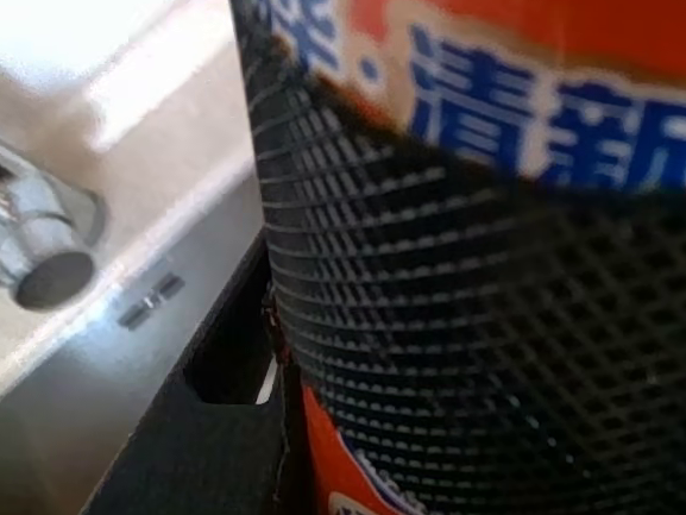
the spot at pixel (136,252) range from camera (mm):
500
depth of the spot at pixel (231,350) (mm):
103
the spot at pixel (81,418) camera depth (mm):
554
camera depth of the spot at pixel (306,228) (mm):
66
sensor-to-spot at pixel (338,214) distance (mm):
61
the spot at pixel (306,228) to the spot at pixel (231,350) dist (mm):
41
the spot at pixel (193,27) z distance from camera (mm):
522
